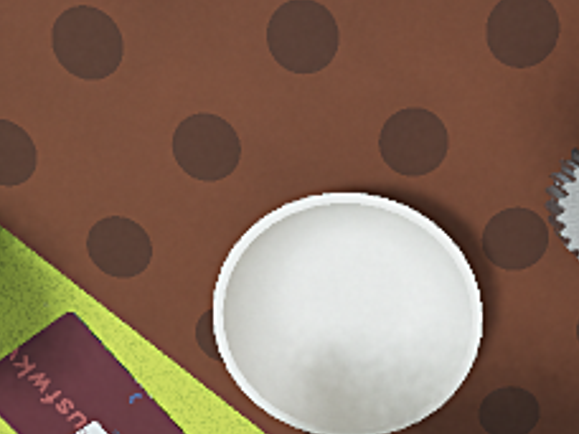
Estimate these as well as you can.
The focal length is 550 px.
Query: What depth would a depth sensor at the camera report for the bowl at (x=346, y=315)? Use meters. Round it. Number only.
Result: 0.20
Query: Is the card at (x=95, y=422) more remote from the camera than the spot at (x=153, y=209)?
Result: Yes.
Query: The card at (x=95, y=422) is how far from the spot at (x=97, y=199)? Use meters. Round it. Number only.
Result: 0.09
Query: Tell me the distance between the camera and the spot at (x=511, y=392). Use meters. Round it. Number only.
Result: 0.20
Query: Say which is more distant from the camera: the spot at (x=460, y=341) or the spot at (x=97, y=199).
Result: spot at (x=97, y=199)
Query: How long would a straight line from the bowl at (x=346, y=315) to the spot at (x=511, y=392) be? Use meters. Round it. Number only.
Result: 0.07
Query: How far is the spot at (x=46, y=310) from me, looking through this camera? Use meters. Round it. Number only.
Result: 0.22
